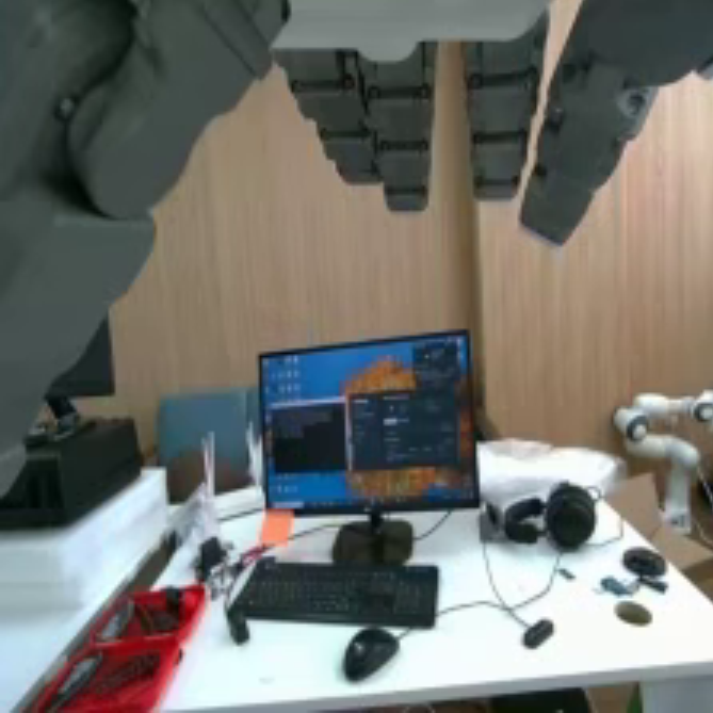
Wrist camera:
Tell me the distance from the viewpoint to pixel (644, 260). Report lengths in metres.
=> Roughly 2.52 m.
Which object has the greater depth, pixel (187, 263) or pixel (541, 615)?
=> Pixel (187, 263).
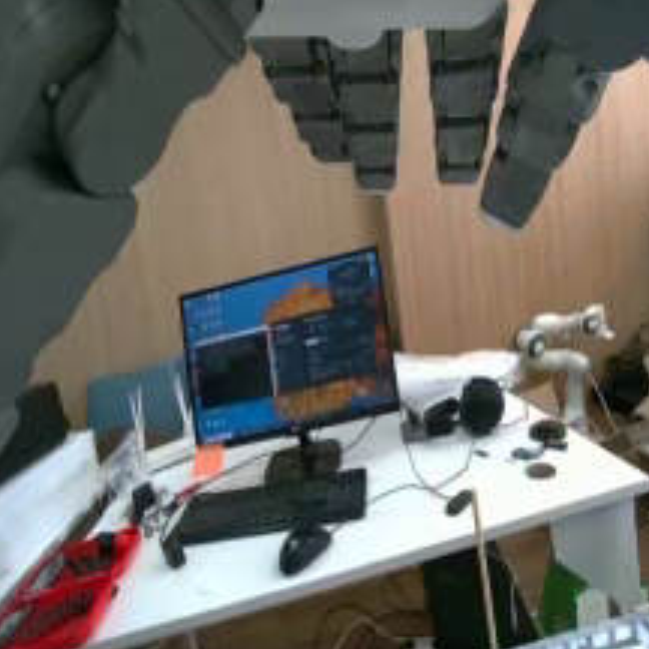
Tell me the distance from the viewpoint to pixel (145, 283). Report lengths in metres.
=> Roughly 2.72 m.
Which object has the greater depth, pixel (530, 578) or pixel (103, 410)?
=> Pixel (103, 410).
